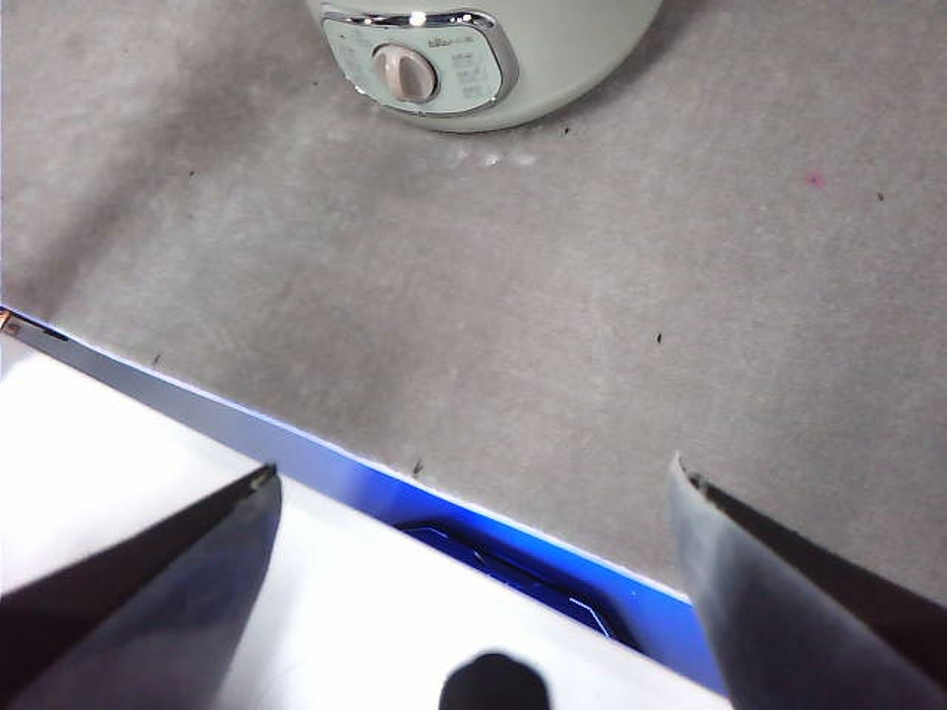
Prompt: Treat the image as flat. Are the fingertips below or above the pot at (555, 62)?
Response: Below.

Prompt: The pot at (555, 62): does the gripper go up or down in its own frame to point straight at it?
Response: Up.

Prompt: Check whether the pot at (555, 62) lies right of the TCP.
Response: yes

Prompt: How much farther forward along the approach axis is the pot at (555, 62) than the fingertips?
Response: 327 mm forward.

